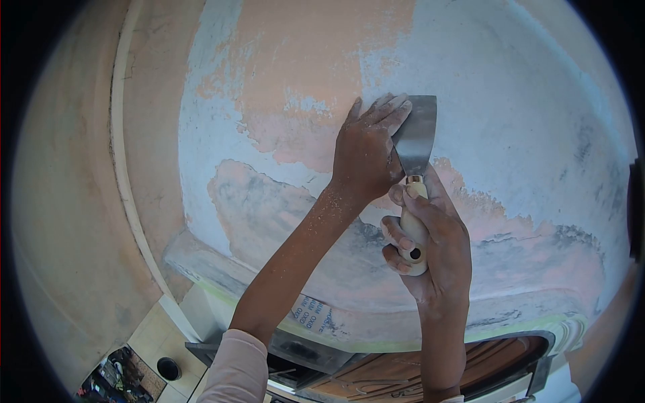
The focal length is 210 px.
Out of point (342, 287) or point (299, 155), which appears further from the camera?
point (342, 287)

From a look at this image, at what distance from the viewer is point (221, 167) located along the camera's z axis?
0.349 metres

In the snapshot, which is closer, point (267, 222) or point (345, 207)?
point (345, 207)

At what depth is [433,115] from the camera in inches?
7.75

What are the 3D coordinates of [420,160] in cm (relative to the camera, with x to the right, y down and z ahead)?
(9.2, -5.0, 18.6)

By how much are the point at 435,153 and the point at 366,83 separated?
0.430ft

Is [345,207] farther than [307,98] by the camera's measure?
No

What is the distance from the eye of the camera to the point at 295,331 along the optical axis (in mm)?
382

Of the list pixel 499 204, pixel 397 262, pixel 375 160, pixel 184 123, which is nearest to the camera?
pixel 397 262

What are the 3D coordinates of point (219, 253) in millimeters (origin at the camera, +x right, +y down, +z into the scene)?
(-285, 113, 477)

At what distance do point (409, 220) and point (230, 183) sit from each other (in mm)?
325

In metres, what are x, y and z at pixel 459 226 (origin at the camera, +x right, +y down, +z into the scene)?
(0.101, 0.013, 0.136)

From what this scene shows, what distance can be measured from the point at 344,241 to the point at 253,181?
0.626 ft

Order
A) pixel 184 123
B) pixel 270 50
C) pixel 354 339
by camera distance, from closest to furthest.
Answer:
pixel 270 50 → pixel 184 123 → pixel 354 339

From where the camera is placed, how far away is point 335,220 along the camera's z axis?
229 millimetres

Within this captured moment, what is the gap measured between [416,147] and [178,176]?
479mm

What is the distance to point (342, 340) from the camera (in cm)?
38.6

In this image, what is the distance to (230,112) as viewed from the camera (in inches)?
11.36

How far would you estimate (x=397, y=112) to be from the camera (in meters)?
0.196

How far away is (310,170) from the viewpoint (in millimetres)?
308

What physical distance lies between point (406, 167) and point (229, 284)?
0.438m

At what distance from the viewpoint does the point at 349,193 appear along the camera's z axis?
0.721 feet

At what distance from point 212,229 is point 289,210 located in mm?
234
